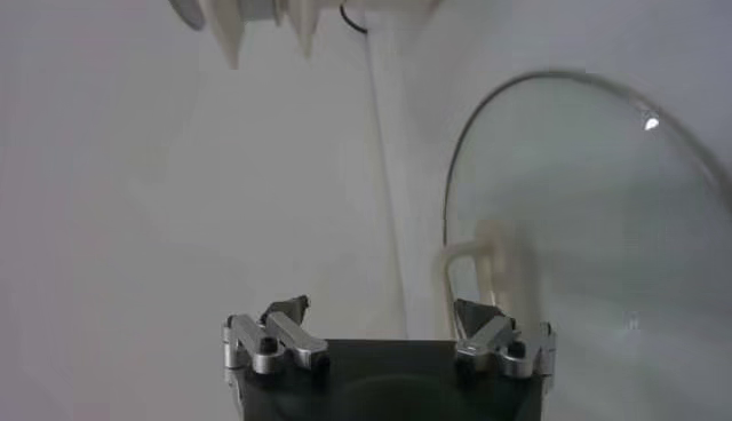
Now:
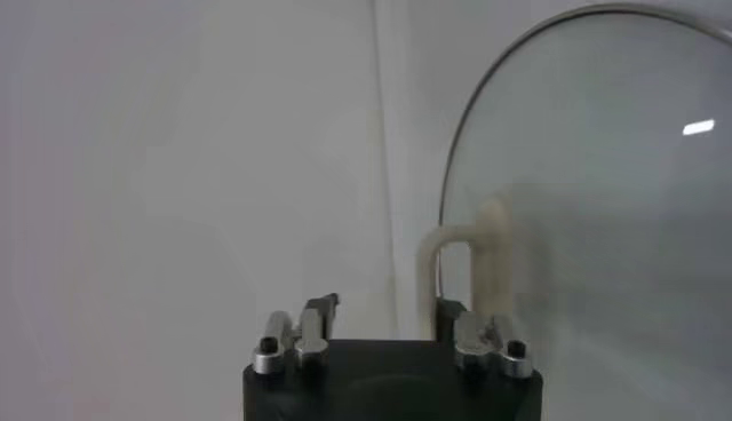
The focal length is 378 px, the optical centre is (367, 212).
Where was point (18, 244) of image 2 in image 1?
[64, 279]
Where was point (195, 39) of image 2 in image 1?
[209, 85]
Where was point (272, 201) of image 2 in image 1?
[287, 224]
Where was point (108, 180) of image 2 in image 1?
[139, 216]
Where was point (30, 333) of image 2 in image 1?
[77, 359]
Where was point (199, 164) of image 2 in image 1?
[220, 195]
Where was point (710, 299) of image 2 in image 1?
[633, 280]
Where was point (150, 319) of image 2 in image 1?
[183, 339]
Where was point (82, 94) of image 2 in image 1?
[113, 141]
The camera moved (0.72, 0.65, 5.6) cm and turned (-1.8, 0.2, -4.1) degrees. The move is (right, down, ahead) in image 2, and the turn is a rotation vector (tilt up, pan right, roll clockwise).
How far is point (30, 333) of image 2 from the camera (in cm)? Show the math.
Same point in image 1: (77, 359)
Lens distortion: small
With the camera's turn undone = (77, 359) rotated by (1.8, -0.2, 4.1) degrees = (69, 325)
Disparity in x = 69 - 30 = 39 px
Pixels from centre = 69 - 367 = -298 px
Depth = (focal length * move right - pixels from centre * move ahead) / disparity = (378 * 0.72 - (-298) * 5.6) / 39 = (272.16 - (-1668.8)) / 39 = 1940.96 / 39 = 49.8 cm
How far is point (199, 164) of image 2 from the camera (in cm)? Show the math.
Same point in image 1: (220, 195)
Lens distortion: small
With the camera's turn undone = (220, 195) rotated by (1.8, -0.2, 4.1) degrees = (220, 172)
Disparity in x = 220 - 199 = 21 px
Pixels from centre = 220 - 367 = -147 px
Depth = (focal length * move right - pixels from centre * move ahead) / disparity = (378 * 0.72 - (-147) * 5.6) / 21 = (272.16 - (-823.2)) / 21 = 1095.36 / 21 = 52.2 cm
